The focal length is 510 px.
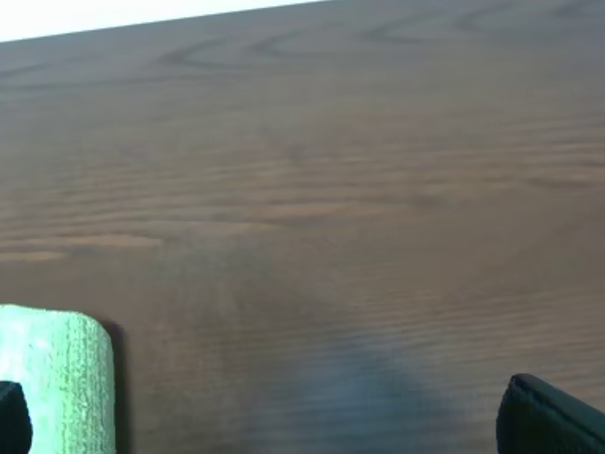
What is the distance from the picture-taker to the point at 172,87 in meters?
0.454

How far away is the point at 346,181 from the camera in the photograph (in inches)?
13.93

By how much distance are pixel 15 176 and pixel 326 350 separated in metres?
0.272

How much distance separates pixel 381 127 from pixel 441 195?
85 millimetres

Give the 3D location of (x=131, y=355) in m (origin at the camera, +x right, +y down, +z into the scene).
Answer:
(-0.088, 0.066, 0.258)

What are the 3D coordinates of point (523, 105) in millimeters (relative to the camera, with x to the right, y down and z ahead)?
(170, -95, 415)

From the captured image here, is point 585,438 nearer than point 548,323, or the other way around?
point 585,438

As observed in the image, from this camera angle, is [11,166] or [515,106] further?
[515,106]

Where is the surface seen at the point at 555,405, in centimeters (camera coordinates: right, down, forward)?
(3.8, 2.7, 8.1)

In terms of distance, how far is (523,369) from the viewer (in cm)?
25.2

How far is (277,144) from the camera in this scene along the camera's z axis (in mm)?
386

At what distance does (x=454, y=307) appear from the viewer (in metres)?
0.278

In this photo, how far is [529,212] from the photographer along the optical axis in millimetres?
328

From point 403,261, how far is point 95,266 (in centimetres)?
18.3

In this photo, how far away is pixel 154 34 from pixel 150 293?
362mm

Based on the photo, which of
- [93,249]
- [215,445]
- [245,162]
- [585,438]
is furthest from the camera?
[245,162]

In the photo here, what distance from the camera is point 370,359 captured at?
0.256 metres

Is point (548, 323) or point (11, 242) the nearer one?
point (548, 323)

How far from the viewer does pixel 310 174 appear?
1.182 ft

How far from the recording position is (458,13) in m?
0.544

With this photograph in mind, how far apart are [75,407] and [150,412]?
0.140 feet

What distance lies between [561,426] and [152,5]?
589mm

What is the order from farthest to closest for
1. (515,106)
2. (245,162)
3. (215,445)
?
(515,106) → (245,162) → (215,445)
